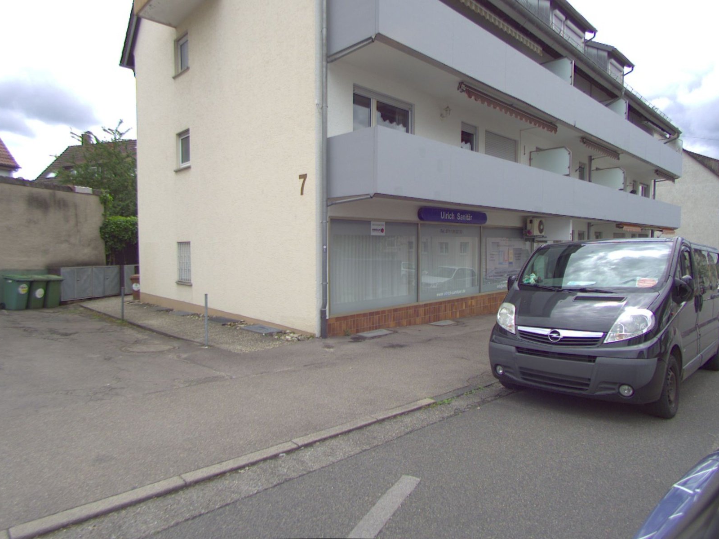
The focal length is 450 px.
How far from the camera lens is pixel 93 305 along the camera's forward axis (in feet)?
48.3

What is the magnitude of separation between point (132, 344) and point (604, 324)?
752cm

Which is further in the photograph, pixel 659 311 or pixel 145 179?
pixel 145 179

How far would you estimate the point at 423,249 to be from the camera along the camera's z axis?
11.6 metres

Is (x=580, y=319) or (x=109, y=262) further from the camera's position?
(x=109, y=262)

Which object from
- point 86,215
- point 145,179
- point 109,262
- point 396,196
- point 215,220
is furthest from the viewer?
point 109,262

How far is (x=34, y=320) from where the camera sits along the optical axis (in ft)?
37.4

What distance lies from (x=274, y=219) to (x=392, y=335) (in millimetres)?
3523

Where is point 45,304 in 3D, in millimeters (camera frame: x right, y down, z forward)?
(-10591, 1139, 14352)

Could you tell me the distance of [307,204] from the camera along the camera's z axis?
8.89 meters

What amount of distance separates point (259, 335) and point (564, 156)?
11.3 meters

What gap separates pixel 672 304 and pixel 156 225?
13991mm

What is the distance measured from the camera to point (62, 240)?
15.6 meters

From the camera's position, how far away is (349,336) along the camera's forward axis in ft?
29.9

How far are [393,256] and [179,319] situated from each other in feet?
18.9

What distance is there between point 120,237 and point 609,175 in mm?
20284

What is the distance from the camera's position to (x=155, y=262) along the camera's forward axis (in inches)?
577

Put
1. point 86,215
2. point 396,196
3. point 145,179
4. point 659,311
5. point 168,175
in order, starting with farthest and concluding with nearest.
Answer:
point 86,215 → point 145,179 → point 168,175 → point 396,196 → point 659,311

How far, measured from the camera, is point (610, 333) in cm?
474

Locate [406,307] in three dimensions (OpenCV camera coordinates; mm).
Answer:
(1105, 884, 10773)

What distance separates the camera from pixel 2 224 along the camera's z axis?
13.5m

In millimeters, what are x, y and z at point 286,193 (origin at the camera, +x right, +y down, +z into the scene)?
(-1547, -1556, 9343)

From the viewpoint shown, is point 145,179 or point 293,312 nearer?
point 293,312
